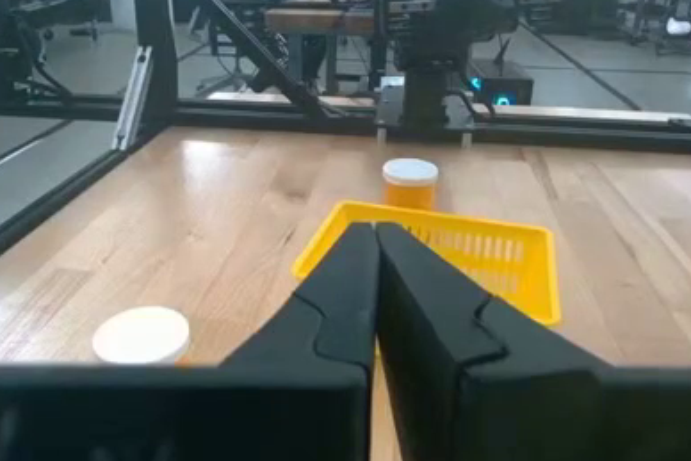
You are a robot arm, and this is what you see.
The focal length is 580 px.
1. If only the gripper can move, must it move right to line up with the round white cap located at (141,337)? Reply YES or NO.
NO
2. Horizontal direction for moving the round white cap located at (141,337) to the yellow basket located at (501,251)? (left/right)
right
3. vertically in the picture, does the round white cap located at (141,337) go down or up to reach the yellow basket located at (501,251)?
up
